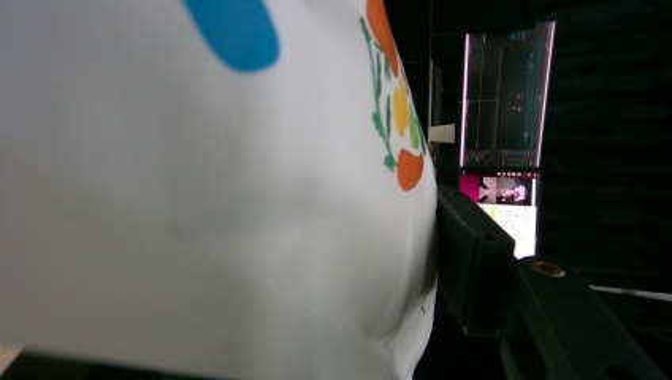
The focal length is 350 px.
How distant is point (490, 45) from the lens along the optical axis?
1624mm

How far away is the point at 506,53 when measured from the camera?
1.61 meters

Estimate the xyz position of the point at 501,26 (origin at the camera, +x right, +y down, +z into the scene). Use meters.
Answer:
(0.559, -0.551, 1.151)

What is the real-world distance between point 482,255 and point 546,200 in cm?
254.0

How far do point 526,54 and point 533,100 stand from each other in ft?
0.72

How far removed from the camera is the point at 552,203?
87.92 inches

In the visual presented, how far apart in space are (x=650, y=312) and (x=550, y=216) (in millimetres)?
895

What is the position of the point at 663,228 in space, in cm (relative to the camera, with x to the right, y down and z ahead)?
(204.0, 24.4, 213.1)

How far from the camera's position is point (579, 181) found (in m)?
2.17

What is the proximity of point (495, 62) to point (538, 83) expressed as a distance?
8.84 inches

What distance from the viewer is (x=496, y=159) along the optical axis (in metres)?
1.81

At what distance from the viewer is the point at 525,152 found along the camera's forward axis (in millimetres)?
1766

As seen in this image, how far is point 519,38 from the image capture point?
1.59m

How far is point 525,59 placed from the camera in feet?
5.26

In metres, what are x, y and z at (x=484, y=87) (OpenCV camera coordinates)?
(0.732, -0.502, 1.688)

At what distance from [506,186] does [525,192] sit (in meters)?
0.12

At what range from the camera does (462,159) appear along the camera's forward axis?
1837 mm
